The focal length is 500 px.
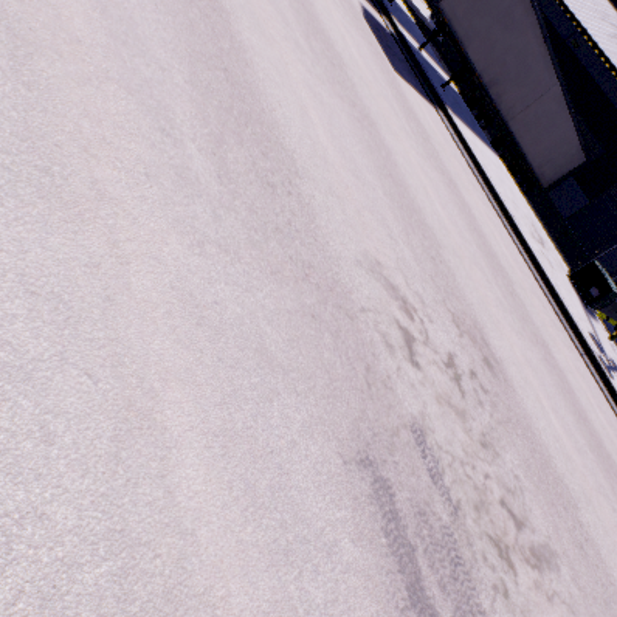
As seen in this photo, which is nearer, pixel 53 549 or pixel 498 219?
pixel 53 549

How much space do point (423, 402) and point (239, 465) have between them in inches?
111

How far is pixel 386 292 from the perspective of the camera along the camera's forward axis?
643 centimetres

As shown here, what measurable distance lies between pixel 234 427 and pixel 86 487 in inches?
42.2

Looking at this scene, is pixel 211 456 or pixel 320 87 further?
pixel 320 87

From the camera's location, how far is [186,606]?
8.17ft

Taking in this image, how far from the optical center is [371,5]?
64.8 feet

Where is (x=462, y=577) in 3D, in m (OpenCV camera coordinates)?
(1.39, 2.43, 4.12)

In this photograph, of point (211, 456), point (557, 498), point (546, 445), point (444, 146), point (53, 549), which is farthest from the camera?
point (444, 146)

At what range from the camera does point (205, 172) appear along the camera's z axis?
505 cm

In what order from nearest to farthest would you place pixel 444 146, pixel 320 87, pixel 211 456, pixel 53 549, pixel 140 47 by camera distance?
pixel 53 549 → pixel 211 456 → pixel 140 47 → pixel 320 87 → pixel 444 146

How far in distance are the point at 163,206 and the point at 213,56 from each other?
3.34m

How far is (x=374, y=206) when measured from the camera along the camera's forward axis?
25.8ft

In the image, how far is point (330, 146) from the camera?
800cm

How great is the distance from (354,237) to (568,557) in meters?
5.00

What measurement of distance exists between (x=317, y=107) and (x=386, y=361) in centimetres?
501

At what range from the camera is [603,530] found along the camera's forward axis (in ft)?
23.4

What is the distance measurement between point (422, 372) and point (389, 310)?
89 cm

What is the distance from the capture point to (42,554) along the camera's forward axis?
225cm

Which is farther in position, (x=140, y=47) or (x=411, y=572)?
(x=140, y=47)

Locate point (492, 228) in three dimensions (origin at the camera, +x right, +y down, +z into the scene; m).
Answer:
(5.15, -2.17, 13.71)

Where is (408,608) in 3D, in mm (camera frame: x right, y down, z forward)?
(758, 2282, 3474)

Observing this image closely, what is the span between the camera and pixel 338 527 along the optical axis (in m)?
3.50
